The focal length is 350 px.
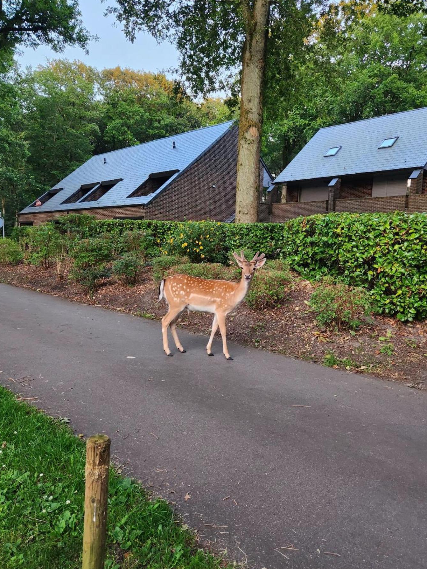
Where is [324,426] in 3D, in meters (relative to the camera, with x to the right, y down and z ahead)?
(1.21, 1.55, 3.92)

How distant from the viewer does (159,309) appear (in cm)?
918

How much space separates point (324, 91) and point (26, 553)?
112 ft

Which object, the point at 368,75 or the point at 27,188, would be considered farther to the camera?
the point at 27,188

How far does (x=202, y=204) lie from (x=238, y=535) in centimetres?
2513

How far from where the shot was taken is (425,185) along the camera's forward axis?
21.0m

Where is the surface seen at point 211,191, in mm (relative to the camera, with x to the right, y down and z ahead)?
(-144, -7136, 26942)

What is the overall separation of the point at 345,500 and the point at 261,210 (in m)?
27.0

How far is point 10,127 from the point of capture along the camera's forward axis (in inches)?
1504

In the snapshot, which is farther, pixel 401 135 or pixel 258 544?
pixel 401 135

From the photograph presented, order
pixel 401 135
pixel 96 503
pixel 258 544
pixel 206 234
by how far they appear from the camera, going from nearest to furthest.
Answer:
pixel 96 503
pixel 258 544
pixel 206 234
pixel 401 135

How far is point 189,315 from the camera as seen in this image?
339 inches

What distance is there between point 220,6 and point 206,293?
1171 centimetres

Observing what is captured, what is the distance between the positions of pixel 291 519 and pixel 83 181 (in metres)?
34.9

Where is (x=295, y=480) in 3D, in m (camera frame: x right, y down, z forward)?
(0.69, 1.65, 3.02)

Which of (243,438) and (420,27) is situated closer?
(243,438)

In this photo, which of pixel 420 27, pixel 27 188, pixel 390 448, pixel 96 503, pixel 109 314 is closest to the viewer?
pixel 96 503

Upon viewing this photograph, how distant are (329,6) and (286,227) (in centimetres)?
958

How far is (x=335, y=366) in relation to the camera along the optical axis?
229 inches

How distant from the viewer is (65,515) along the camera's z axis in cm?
238

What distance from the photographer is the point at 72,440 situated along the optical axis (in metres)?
3.31

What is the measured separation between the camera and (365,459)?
11.0 feet

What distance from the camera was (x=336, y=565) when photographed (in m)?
2.24
